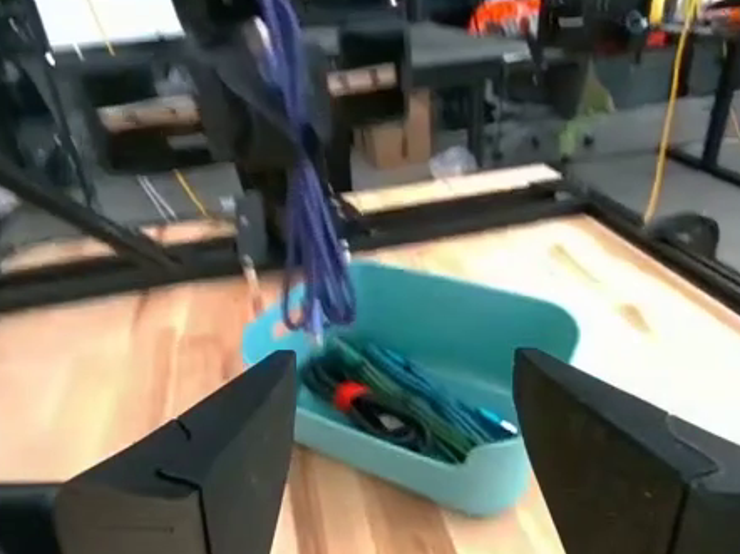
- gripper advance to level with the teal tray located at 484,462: 13.4 centimetres
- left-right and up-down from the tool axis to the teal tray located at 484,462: Right 5.3 centimetres, down 13.4 centimetres
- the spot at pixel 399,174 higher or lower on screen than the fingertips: Higher
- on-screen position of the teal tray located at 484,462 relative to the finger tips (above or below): Below
